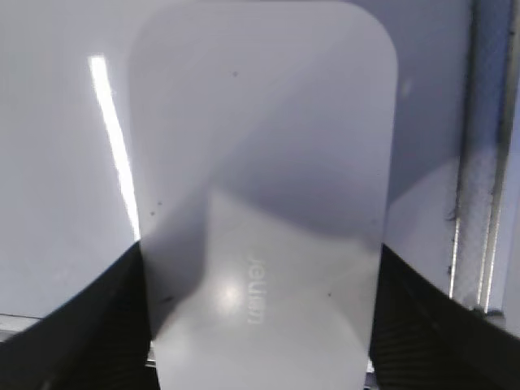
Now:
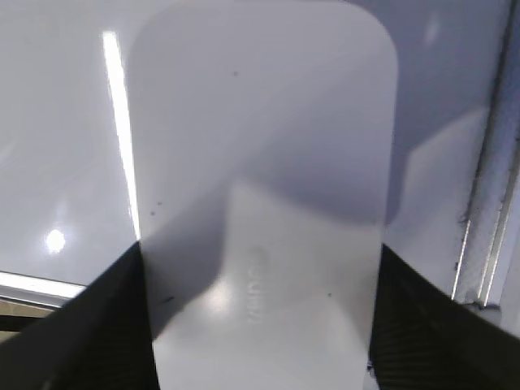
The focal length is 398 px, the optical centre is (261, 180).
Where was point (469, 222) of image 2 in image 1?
[458, 219]
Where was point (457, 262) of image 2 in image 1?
[451, 266]
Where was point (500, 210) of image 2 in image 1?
[490, 203]
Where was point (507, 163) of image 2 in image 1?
[493, 151]
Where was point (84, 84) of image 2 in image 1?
[31, 103]
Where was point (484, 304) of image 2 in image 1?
[485, 310]
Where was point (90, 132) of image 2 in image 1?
[42, 155]
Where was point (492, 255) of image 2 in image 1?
[488, 255]
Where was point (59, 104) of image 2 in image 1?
[7, 127]
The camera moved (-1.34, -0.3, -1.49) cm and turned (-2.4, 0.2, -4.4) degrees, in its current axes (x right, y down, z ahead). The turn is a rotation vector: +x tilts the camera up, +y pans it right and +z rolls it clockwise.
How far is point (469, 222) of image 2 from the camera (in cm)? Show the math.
In image 1: (458, 219)
Lens distortion: small
With the camera's turn undone = (458, 219) rotated by (2.4, -0.2, 4.4) degrees = (453, 217)
Disparity in x = 453 − 469 = -16 px
Pixels from centre = 453 − 261 = 192 px
Depth = (focal length × move right − pixels from centre × move ahead) ÷ disparity = (398 × (-1.34) − 192 × (-1.49)) ÷ (-16) = (-533.32 − (-286.08)) ÷ (-16) = -247.24 ÷ (-16) = 15.5 cm
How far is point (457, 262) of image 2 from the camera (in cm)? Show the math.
In image 1: (451, 266)
Lens distortion: small
With the camera's turn undone = (451, 266) rotated by (2.4, -0.2, 4.4) degrees = (441, 263)
Disparity in x = 441 − 457 = -16 px
Pixels from centre = 441 − 261 = 180 px
Depth = (focal length × move right − pixels from centre × move ahead) ÷ disparity = (398 × (-1.34) − 180 × (-1.49)) ÷ (-16) = (-533.32 − (-268.2)) ÷ (-16) = -265.12 ÷ (-16) = 16.6 cm
